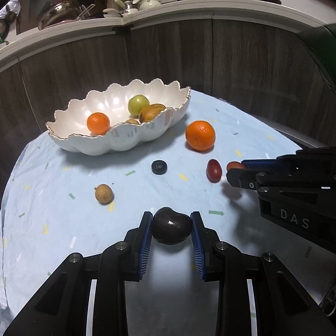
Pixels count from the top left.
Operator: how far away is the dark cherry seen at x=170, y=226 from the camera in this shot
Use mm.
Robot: 101 mm
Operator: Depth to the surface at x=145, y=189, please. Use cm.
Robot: 18.8 cm
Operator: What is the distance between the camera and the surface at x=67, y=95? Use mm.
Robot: 428 mm
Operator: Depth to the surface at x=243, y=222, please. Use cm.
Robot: 14.2 cm
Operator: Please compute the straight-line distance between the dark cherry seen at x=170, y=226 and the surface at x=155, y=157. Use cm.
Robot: 14.3 cm
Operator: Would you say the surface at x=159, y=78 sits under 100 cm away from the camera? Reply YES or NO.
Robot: YES
